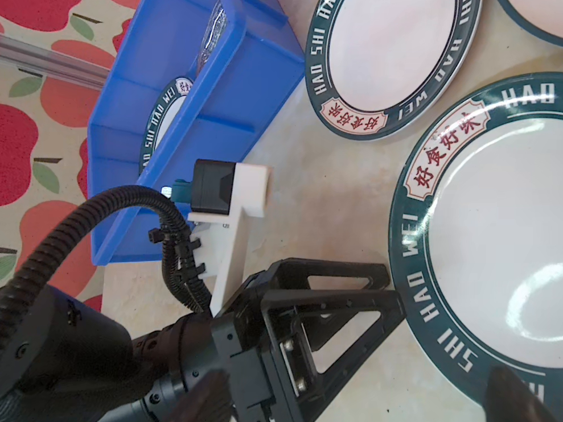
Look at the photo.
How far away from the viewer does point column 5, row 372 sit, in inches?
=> 7.6 in.
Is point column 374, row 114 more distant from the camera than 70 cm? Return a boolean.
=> False
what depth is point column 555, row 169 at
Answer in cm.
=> 19.3 cm.
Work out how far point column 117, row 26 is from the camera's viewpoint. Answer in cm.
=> 78.7 cm.
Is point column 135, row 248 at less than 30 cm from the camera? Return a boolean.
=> False
